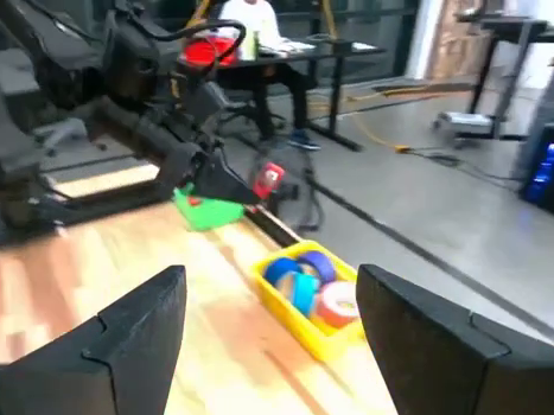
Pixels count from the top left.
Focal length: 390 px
How much do the fingers need to go left or right to get in line with the yellow basket at <311, 285> (m)? Right by 0.075 m.
Along the approach axis, how far is the yellow basket at <311, 285> ahead of the jaws (m)? 0.314 m.
In the wrist cam view, is the yellow basket at <311, 285> up or down from where the gripper points, and by how much (m)? Down by 0.191 m.
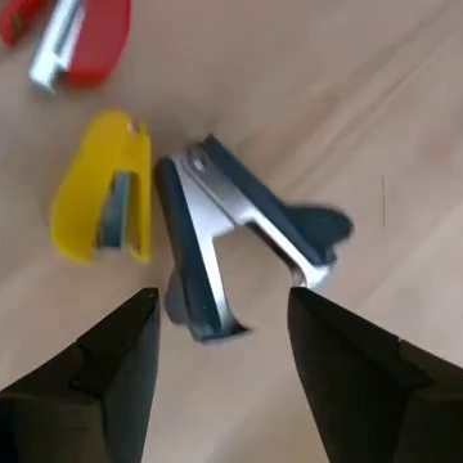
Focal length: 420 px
How much do the fingers need to go left or right to get in line with the black stapler remover at <205, 221> (m)? Left by 0.007 m.
Along the approach axis, how far is the black stapler remover at <205, 221> ahead of the jaws (m)? 0.011 m.
In the wrist cam view, is the black stapler remover at <205, 221> up or down from where the gripper points, and by how much (m)? Up by 0.019 m.
